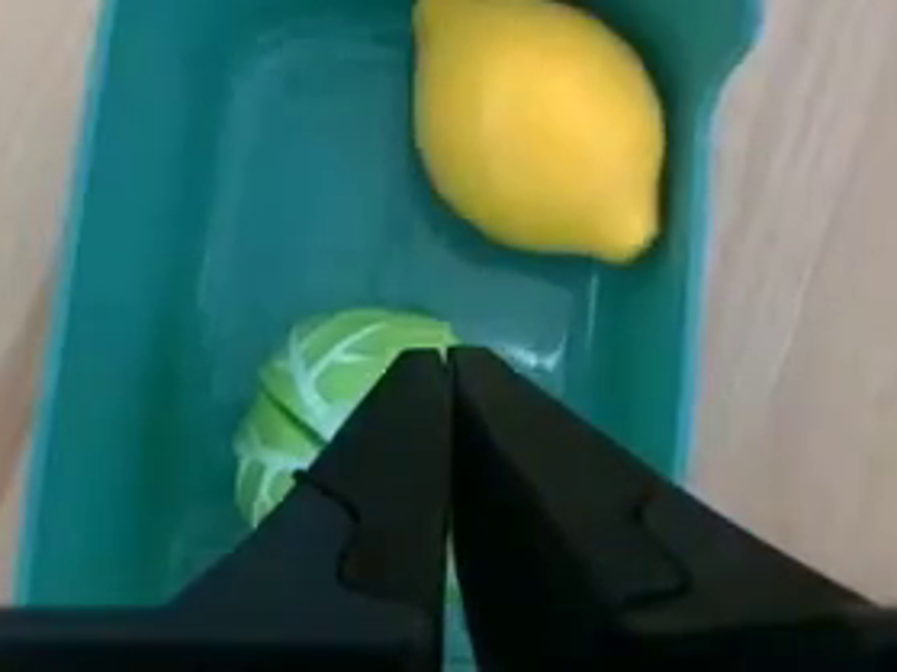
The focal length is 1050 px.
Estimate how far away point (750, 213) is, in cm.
21.6
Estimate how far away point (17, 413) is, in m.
0.215
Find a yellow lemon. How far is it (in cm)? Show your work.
Location: (538, 110)
Edges: (416, 113), (663, 135)
Span in the image = √((663 − 416)² + (135 − 113)²) = 248 px
Real span ≈ 4.3 cm
Depth = focal length × real span ÷ span in the image = 1050 × 4.3 ÷ 248 = 18.2 cm
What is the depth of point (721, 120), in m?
0.219
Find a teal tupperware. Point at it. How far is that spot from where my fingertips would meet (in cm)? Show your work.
Where the fingertips would meet: pixel (441, 389), depth ≈ 10.9 cm
Teal tupperware: pixel (258, 220), depth ≈ 21.6 cm
Forward = object depth − fingertip depth = 21.6 − 10.9 = 10.7 cm
Right of the fingertips ≈ -2.7 cm
Down from the fingertips ≈ -1.7 cm
Total distance = √(forward² + right² + down²) = √(10.7² + (-2.7)² + (-1.7)²) = 11.2 cm
